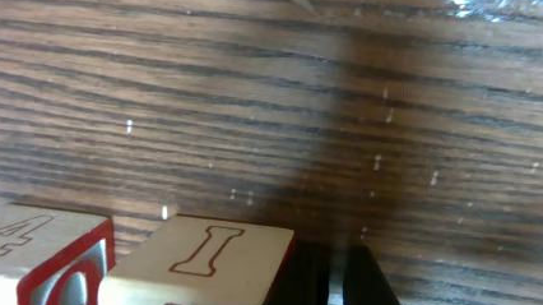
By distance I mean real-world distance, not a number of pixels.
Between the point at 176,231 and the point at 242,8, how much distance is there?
0.168 ft

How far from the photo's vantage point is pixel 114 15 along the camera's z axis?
0.10m

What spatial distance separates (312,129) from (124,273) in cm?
4.6

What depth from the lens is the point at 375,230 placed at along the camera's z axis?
0.310ft

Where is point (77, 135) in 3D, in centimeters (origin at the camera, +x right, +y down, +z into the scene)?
(-4.7, -0.4, 10.8)

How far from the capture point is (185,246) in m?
0.09

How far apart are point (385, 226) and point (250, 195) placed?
0.105 feet

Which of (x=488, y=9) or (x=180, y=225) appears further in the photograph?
(x=180, y=225)

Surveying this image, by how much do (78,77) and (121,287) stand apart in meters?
0.05

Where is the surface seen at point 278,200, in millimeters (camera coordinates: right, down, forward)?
(2, 11, 99)

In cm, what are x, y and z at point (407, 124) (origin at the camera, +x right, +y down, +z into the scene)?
(2.9, -0.6, 8.6)

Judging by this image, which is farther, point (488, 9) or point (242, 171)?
point (242, 171)

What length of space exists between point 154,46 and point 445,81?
0.07 metres

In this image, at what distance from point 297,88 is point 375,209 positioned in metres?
0.03

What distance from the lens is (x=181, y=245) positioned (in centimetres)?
9.0

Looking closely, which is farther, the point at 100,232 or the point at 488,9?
the point at 100,232

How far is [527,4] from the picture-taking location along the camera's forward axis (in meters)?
0.07

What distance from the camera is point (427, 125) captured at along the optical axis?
0.280ft

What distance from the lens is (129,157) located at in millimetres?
106

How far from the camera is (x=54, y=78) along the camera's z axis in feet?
0.34

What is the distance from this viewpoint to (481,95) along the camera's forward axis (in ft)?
0.27
